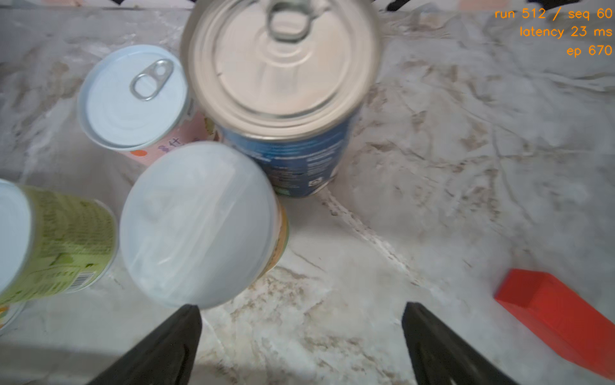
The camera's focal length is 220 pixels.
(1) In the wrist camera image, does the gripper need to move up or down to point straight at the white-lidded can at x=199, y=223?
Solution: Up.
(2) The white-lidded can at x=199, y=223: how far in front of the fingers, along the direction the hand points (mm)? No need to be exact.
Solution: 21 mm.
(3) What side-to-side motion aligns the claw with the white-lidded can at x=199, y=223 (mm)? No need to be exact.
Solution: Left by 49 mm.
